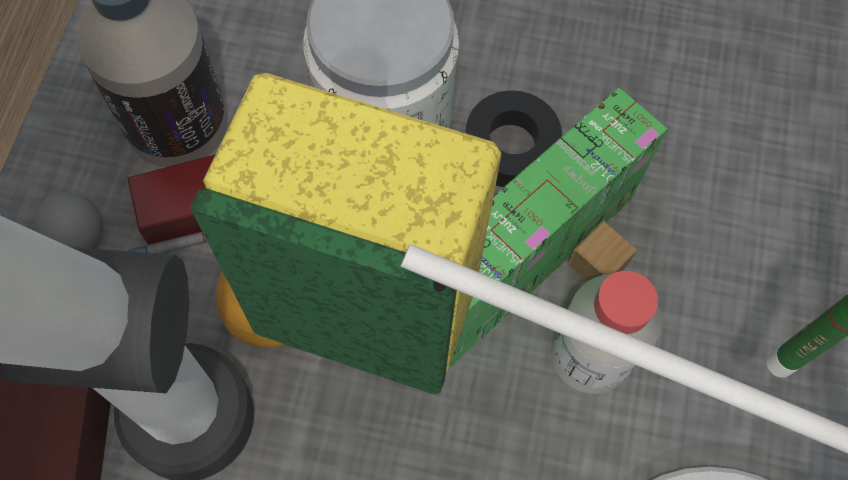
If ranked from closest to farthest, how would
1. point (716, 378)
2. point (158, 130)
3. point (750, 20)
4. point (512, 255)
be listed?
point (716, 378), point (512, 255), point (158, 130), point (750, 20)

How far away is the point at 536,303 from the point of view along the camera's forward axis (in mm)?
198

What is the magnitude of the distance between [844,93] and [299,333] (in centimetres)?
50.9

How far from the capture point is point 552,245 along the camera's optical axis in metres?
0.529

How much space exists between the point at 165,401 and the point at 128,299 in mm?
102

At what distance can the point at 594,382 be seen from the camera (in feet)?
1.789

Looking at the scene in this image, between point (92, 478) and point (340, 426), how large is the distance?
140 mm

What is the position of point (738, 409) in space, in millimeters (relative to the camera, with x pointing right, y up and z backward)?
(187, -101, -567)

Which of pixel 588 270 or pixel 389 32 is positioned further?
pixel 588 270

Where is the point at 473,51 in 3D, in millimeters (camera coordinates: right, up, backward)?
(34, 130, -660)

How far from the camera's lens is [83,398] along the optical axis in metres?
0.518

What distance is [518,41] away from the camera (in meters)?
0.664

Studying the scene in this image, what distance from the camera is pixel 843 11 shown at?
2.228 feet

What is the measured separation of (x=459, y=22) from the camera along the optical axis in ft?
2.195

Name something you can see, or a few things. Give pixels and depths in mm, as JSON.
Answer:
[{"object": "sponge", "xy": [346, 226], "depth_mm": 213}, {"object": "box", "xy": [562, 202], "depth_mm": 511}]

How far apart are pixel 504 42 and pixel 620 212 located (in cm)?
14.7

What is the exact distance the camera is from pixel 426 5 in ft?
1.704

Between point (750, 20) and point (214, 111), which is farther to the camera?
point (750, 20)
